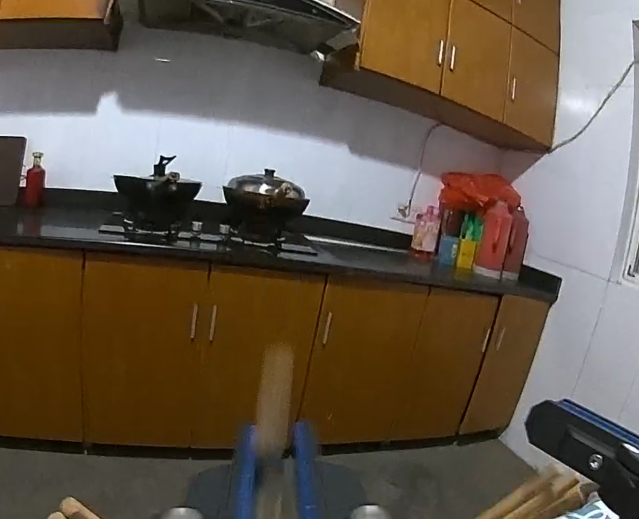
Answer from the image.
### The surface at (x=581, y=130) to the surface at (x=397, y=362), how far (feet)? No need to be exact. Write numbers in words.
Five feet.

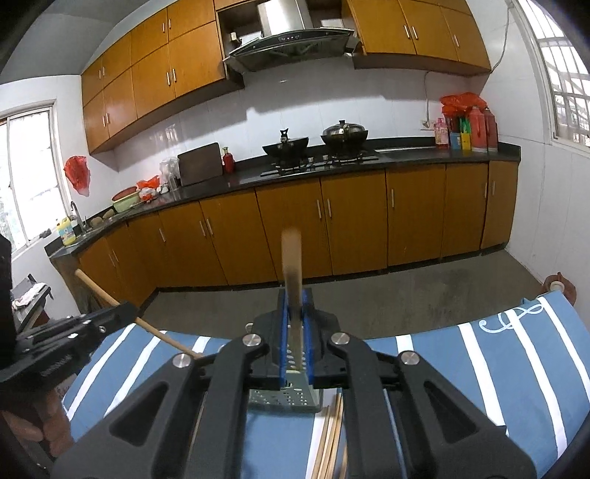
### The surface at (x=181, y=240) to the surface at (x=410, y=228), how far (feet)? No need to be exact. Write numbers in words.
Five feet.

